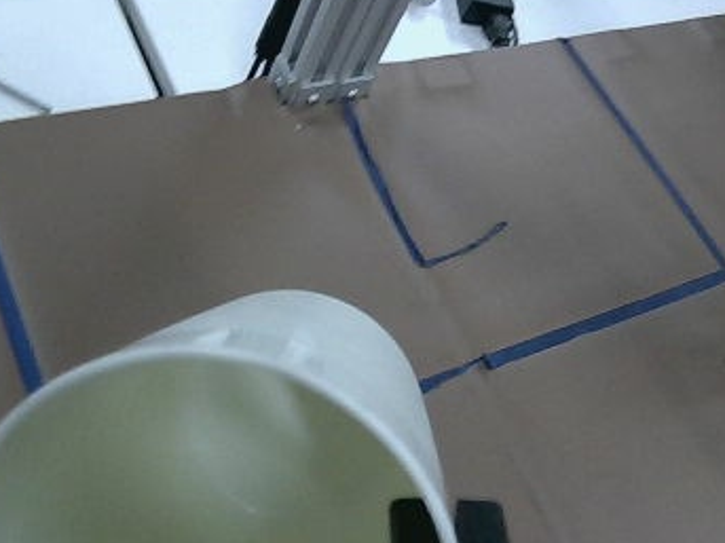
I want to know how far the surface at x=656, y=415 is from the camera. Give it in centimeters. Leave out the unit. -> 63
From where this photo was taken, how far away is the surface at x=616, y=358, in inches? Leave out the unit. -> 25
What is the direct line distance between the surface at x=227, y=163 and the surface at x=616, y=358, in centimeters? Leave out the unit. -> 28
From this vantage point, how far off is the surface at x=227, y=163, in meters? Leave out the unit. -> 0.62
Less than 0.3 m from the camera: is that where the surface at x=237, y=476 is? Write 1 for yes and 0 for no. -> 1
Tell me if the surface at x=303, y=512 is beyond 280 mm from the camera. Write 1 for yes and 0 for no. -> 0
